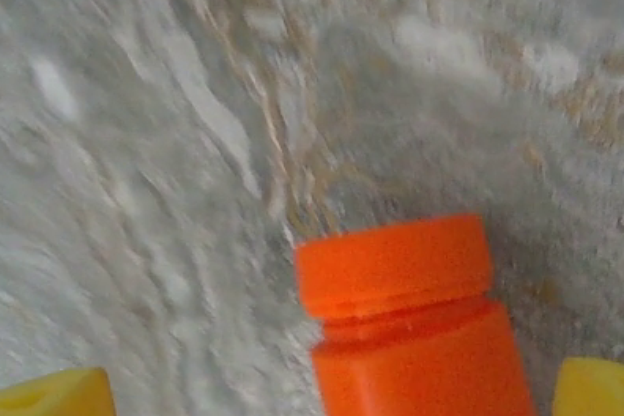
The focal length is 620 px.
1. In this photo, is the gripper on the right or the left side of the round cap at (424, 262)?
left
2. Is the distance from the gripper's pointing line to the orange bottle at (416, 360) at most 0.6 in? Yes or no?
no
3. Does a forward translation of 1 in leave the gripper's fingertips short of the point level with the round cap at (424, 262)? Yes or no?
yes
4. With respect to the picture, does the round cap at (424, 262) head down or up to reach the orange bottle at (416, 360)?
down
